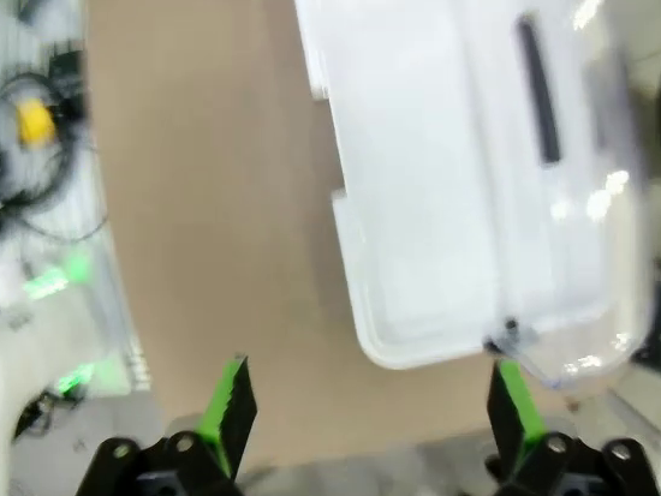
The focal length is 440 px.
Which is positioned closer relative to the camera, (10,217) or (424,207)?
(424,207)

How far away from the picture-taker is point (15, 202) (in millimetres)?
573

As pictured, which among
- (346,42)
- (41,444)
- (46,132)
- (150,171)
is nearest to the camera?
(346,42)

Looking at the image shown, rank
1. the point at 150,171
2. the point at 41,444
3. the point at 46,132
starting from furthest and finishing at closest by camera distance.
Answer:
the point at 41,444 → the point at 46,132 → the point at 150,171

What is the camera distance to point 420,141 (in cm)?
42.1

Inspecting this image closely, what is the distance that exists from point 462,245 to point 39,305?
552 mm

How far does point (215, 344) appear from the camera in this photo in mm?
468

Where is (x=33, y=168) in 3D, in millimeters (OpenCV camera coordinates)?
(-483, -129, 582)

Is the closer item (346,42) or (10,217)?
(346,42)

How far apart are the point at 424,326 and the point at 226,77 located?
0.333 meters

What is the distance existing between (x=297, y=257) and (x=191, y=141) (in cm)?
16.7

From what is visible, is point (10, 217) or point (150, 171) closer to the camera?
point (150, 171)

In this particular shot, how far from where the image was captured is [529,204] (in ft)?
1.407

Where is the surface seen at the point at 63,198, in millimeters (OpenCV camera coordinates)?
(-422, -78, 594)

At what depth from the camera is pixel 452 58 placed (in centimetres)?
40.7

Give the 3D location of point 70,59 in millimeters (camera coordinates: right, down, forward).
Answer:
(-405, -292, 545)

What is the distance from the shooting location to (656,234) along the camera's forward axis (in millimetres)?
1323

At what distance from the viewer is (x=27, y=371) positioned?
42.7 cm

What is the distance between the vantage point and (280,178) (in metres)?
0.438

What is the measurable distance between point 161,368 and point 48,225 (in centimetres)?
33.4

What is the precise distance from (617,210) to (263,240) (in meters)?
0.395

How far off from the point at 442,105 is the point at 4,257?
720 millimetres

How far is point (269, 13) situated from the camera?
1.343 ft
